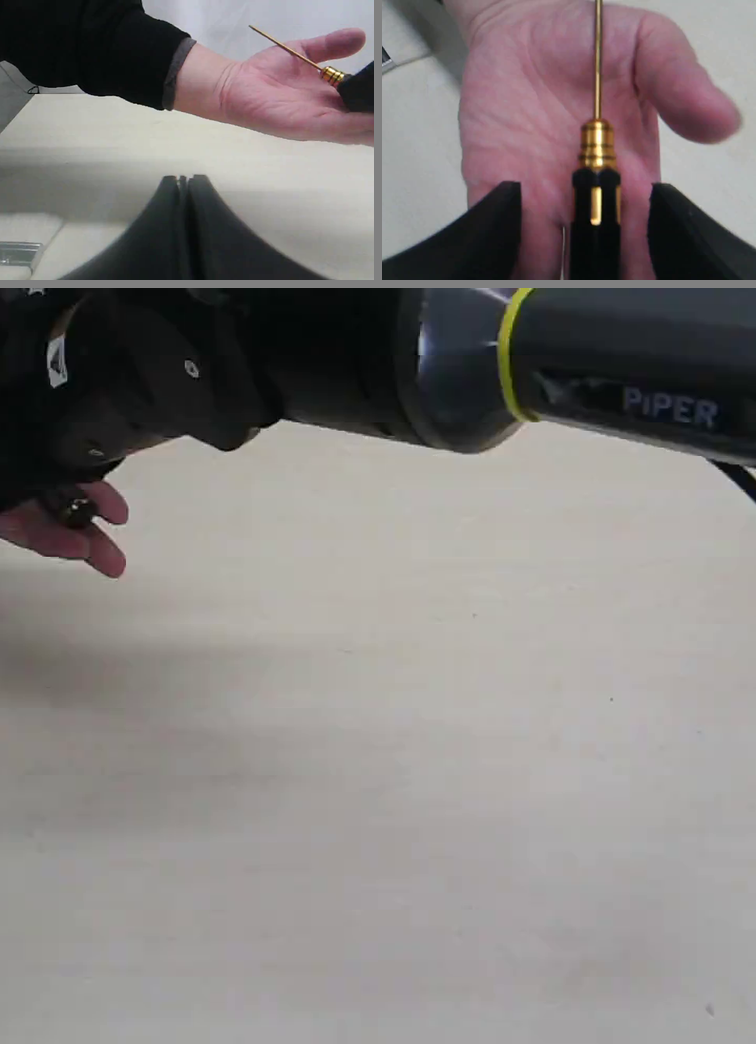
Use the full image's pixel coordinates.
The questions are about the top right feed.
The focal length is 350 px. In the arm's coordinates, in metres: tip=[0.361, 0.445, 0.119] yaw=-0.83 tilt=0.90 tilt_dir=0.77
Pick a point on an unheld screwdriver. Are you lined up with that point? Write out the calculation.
Unheld screwdriver: at (597, 144)
Spot straight below the gripper: (585, 208)
Error right in the picture ≈ 0.004 m
Error up in the picture ≈ 0.018 m
Picture right, in the arm's axes = (cos(yaw), sin(yaw)) = (cos(-0.83), sin(-0.83)) = (0.675, -0.738)
Picture up, in the arm's axes = (-sin(yaw), cos(yaw)) = (0.738, 0.675)
Move = error right * picture right + error up * picture up = 0.004 * (0.675, -0.738) + 0.018 * (0.738, 0.675) = (0.016, 0.009) m
New position = tip + move = (0.361, 0.445) + (0.016, 0.009) = (0.377, 0.454) m
Distance to move = sqrt(0.016^2 + 0.009^2) = 0.018 m
Lined up (within 0.02 m)? 0.018 < 0.02, so yes
